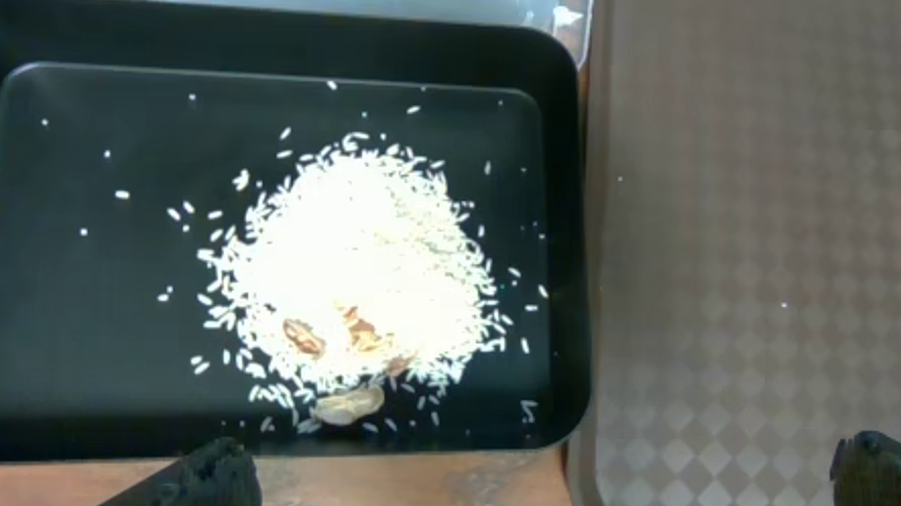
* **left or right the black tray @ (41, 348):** left
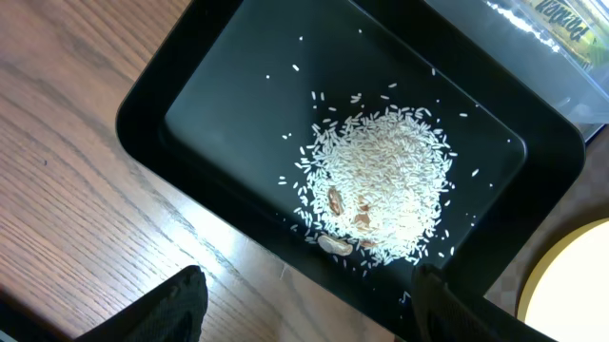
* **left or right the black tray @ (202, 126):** left
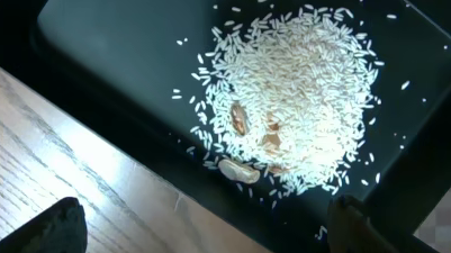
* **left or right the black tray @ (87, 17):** left
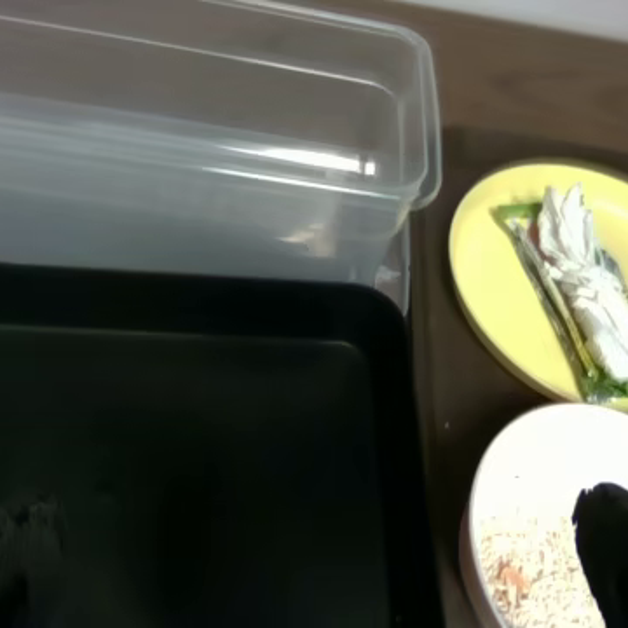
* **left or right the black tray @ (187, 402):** left
